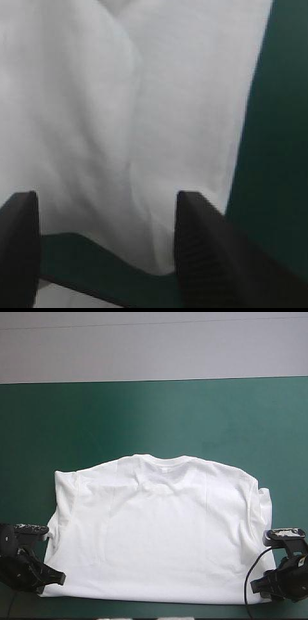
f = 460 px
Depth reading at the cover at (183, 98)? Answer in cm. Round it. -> approximately 14 cm
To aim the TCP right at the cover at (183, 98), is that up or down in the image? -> up
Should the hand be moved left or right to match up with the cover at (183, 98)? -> right
